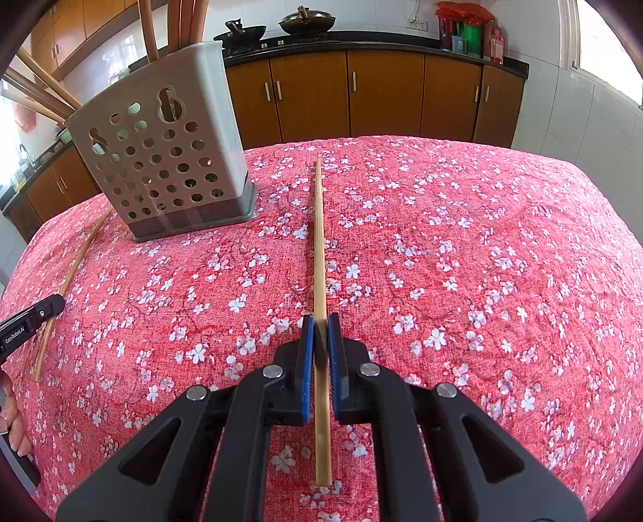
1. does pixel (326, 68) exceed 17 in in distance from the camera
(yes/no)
Yes.
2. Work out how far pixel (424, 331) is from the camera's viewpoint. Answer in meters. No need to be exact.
0.12 m.
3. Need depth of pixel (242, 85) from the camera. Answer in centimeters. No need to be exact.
99 cm.
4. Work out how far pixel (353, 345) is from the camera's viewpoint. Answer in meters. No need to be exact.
0.09 m.
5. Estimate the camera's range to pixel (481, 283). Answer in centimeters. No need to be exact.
14 cm.
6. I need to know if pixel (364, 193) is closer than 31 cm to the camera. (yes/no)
Yes.
